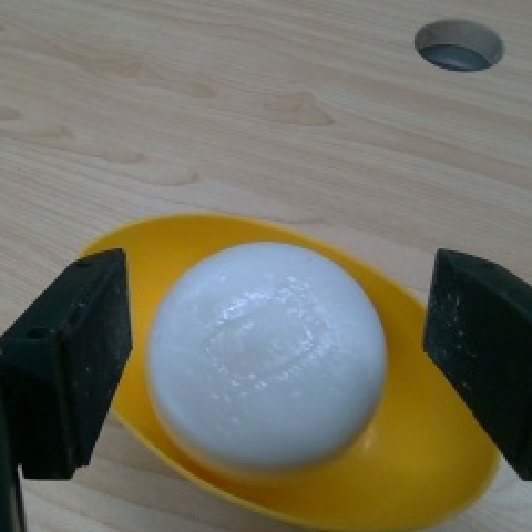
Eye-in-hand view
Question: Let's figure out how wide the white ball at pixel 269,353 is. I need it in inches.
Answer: Approx. 2.4 inches.

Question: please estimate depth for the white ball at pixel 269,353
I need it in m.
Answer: Approx. 0.124 meters.

